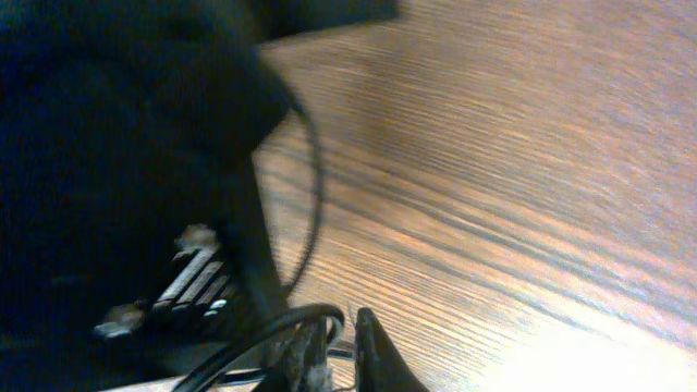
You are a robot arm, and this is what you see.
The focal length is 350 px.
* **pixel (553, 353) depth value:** 5.4 in
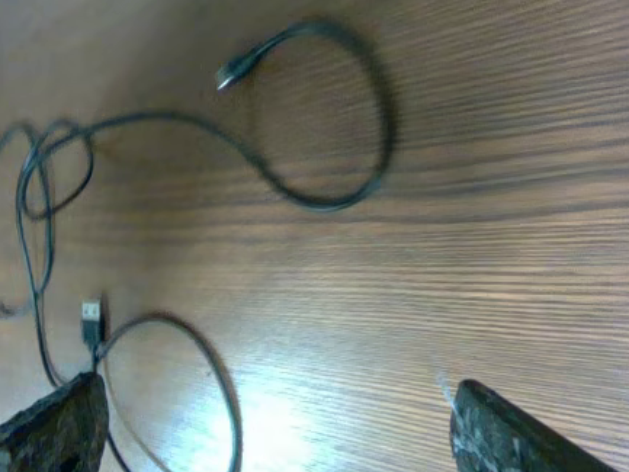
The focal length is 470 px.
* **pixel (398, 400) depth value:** 7.6 in
